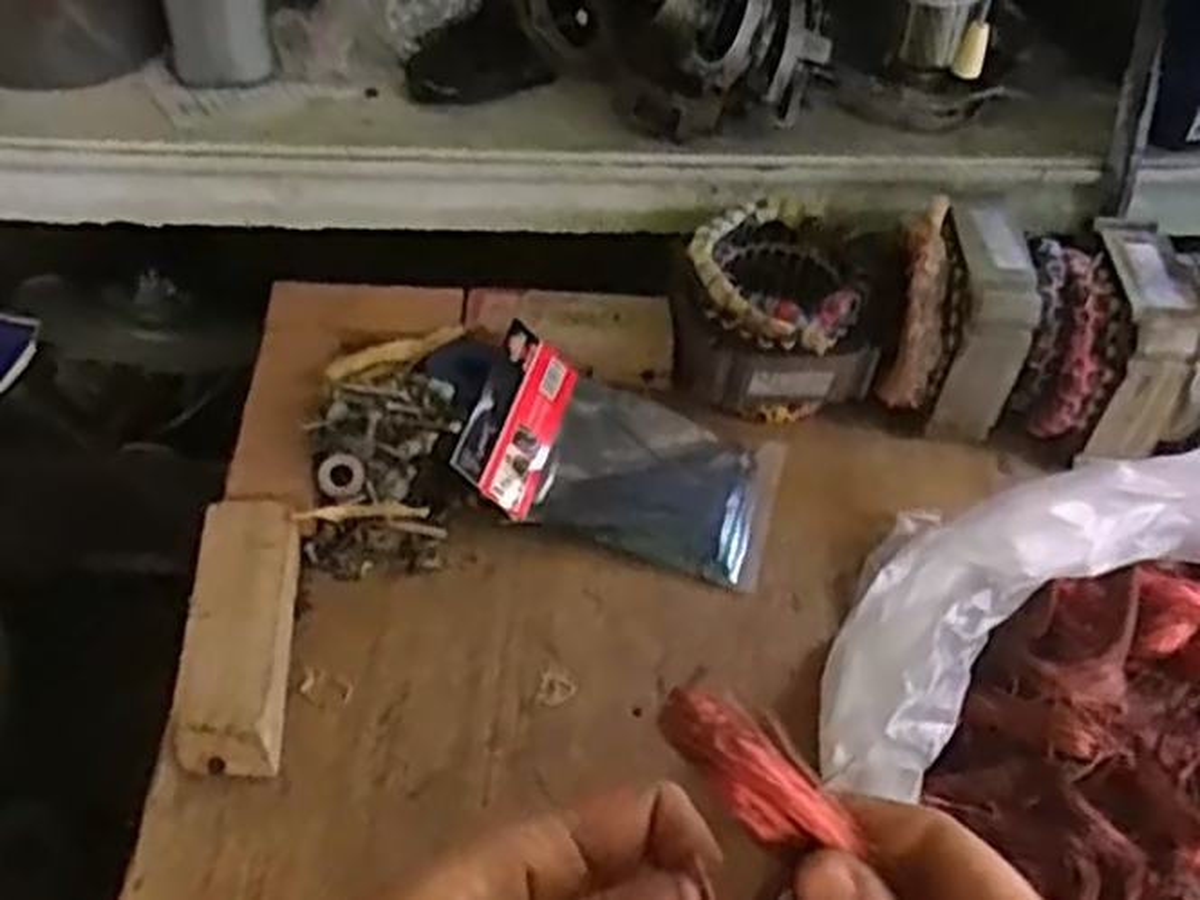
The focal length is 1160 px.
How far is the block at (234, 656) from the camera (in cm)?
51.3
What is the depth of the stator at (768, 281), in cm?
64.4
